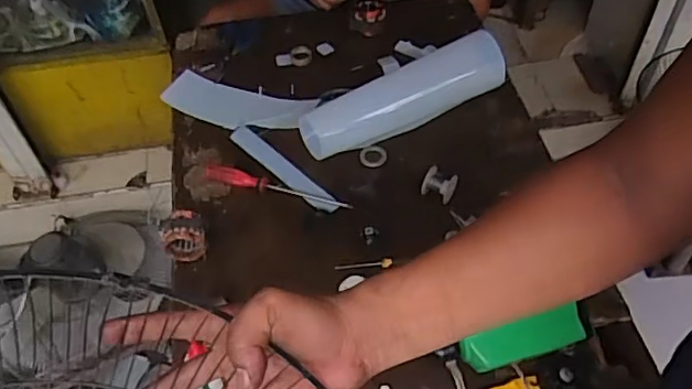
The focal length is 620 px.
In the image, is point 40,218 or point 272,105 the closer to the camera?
point 272,105

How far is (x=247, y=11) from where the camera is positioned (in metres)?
1.58

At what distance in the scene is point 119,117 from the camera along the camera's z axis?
1.75 meters

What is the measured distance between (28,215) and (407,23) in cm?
118.5

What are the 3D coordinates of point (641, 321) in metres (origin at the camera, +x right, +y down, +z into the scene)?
(0.323, 0.138, 0.663)

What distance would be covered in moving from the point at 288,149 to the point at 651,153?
0.77 m

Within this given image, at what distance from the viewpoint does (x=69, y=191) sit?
69.67 inches

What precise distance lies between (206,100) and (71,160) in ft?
2.68

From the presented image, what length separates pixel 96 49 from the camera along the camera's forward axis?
5.278ft

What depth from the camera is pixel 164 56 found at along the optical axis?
161.1cm

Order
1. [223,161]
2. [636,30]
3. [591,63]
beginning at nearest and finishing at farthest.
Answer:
[223,161], [636,30], [591,63]

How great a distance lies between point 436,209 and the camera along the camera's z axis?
39.37 inches

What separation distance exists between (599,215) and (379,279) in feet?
0.51

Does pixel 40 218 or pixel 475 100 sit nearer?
pixel 475 100

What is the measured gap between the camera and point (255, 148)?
1.12m

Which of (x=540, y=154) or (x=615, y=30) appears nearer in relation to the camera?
(x=540, y=154)

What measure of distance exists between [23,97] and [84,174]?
26.5 cm

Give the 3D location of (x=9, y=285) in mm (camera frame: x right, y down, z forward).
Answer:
(-823, 224, 1525)

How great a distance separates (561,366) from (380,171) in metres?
0.43

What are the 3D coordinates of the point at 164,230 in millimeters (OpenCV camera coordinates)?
(-270, 55, 928)

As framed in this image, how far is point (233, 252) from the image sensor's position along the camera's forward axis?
37.99 inches

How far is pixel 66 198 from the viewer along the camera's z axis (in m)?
1.76

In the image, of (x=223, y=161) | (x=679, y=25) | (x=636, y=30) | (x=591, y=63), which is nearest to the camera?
(x=223, y=161)
